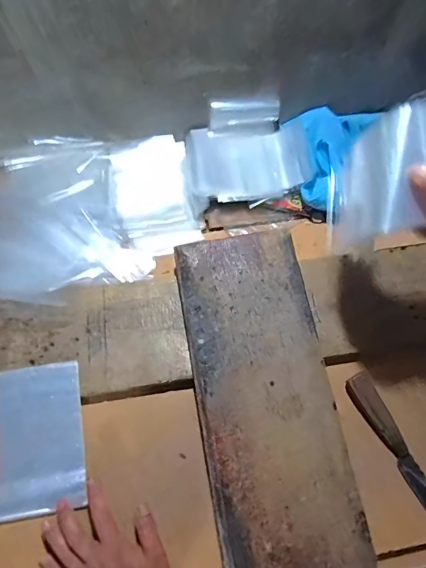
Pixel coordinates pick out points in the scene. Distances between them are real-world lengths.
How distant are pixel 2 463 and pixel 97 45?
22.62 inches

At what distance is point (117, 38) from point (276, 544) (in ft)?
2.24

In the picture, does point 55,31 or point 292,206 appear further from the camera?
point 292,206

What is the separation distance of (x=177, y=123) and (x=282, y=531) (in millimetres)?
638

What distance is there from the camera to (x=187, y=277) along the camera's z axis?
58.9 cm

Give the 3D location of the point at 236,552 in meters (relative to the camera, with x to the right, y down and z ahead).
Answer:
(0.028, 0.319, 0.462)

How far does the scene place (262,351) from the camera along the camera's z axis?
1.803ft

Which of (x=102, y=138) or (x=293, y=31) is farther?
(x=102, y=138)

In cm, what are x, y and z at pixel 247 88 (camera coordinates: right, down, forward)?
(5.6, -31.1, 65.0)

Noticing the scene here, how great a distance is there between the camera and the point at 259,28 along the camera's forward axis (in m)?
0.57

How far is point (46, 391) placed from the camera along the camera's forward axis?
0.54 meters

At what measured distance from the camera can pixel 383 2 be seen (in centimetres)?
56.9

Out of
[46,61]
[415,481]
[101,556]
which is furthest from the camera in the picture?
[46,61]

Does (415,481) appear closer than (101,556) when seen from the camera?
No

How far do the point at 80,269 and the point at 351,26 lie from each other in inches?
21.18

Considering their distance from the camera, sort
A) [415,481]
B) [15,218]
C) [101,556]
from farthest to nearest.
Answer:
[15,218] → [415,481] → [101,556]

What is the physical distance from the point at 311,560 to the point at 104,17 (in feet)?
2.37

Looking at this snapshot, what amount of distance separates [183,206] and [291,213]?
189 millimetres

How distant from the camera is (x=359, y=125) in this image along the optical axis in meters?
0.71

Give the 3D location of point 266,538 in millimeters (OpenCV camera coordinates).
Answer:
(65, 305, 466)

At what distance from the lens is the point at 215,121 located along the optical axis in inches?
27.20

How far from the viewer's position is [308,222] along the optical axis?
27.16 inches

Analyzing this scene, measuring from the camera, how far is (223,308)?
22.53 inches
